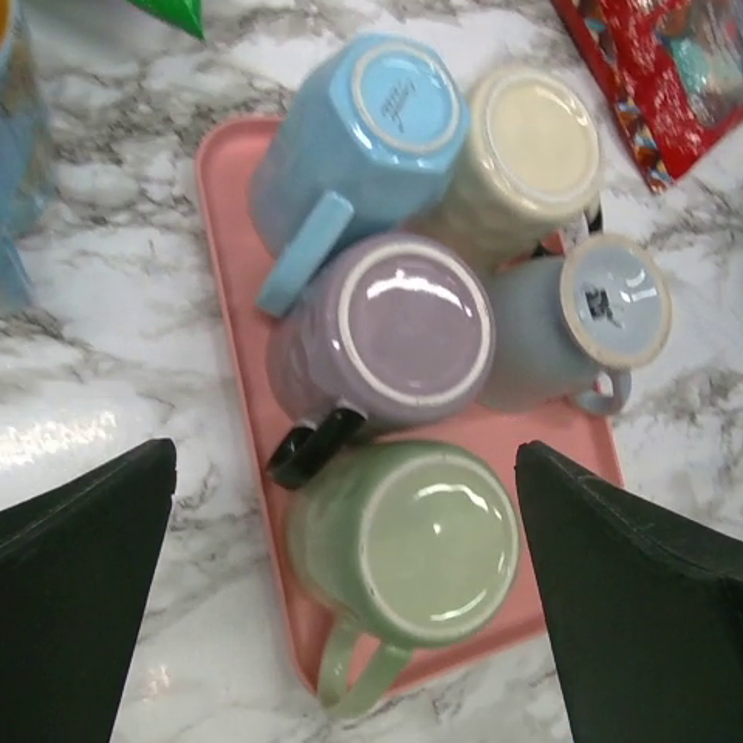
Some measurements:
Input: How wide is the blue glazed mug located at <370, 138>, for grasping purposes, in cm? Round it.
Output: 6cm
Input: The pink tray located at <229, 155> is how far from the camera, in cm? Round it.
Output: 32cm
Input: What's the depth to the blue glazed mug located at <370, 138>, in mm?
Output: 231mm
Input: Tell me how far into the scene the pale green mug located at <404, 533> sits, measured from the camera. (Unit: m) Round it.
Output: 0.23m
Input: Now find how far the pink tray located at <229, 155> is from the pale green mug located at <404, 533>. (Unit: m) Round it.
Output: 0.22m
